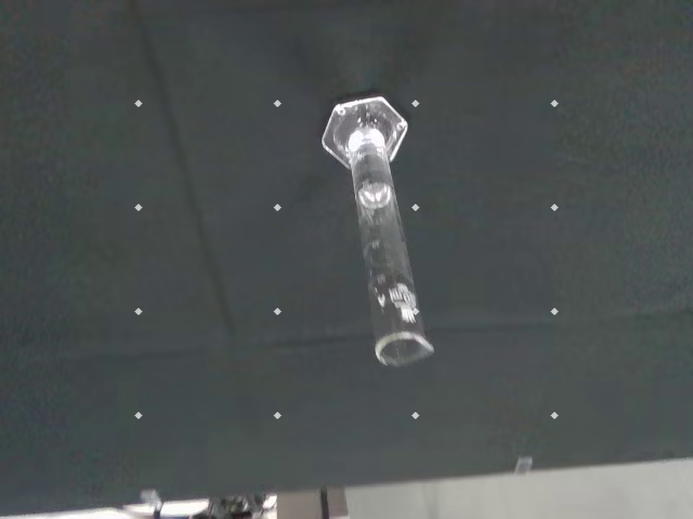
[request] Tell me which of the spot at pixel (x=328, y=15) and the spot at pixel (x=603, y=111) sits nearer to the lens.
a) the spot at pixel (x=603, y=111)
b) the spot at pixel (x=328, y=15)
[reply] b)
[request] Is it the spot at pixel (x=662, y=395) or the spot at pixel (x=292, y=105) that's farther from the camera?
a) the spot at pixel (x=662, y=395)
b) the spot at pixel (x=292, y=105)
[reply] a)
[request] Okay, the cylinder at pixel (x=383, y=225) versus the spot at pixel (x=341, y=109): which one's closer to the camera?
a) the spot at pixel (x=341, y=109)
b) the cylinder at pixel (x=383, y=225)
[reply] b)
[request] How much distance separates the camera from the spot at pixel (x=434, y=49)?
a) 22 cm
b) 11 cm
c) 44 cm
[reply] c)
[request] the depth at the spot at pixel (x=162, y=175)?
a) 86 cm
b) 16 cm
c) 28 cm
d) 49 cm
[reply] d)
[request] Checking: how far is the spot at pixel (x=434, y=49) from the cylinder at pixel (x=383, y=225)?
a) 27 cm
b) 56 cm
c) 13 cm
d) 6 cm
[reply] c)
